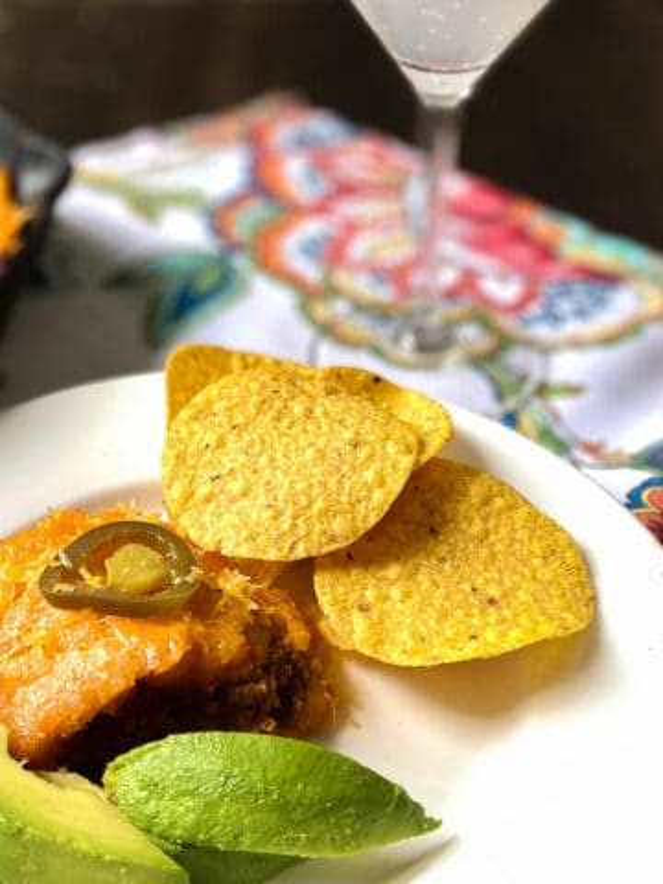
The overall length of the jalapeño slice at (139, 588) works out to 1.4 inches.
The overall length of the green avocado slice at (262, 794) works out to 2.9 inches.
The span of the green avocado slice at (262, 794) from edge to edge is 1.0 inches.
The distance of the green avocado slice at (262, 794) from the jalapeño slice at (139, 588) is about 2.3 inches.
